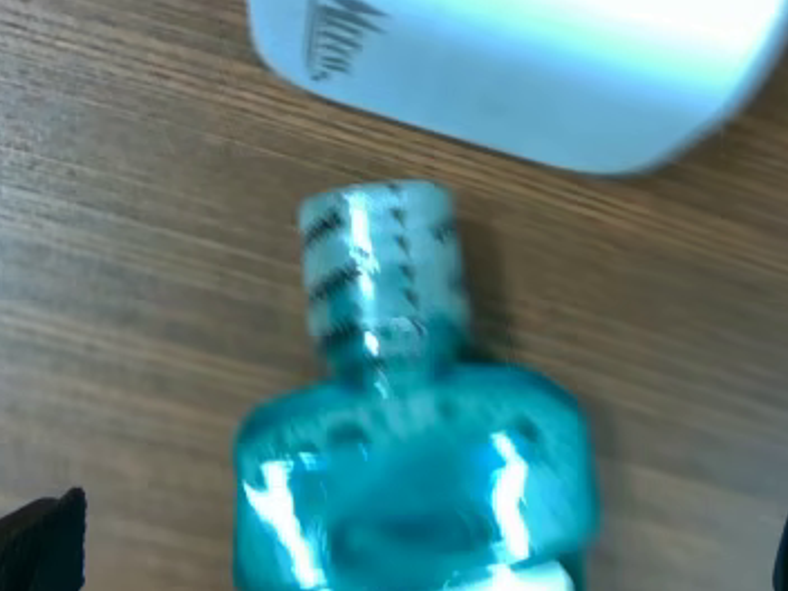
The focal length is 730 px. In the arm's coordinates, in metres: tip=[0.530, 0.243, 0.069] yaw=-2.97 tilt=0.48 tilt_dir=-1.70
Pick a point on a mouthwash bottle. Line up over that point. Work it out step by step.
Mouthwash bottle: at (417, 498)
Going straight down, the gripper lands at: (394, 465)
Error right in the image ≈ 0.004 m
Error up in the image ≈ -0.006 m
Image right, in the arm's axes = (cos(yaw), sin(yaw)) = (cos(-2.97), sin(-2.97)) = (-0.985, -0.171)
Image up, in the arm's axes = (-sin(yaw), cos(yaw)) = (0.171, -0.985)
Move = error right × image right + error up × image up = 0.004 × (-0.985, -0.171) + (-0.006) × (0.171, -0.985) = (-0.005, 0.005) m
Goal = tip + move = (0.530, 0.243) + (-0.005, 0.005) = (0.525, 0.248) m
Distance to move = √((-0.005)² + 0.005²) = 0.007 m
Lined up to begin with (within 0.02 m)? 0.007 < 0.02, so yes
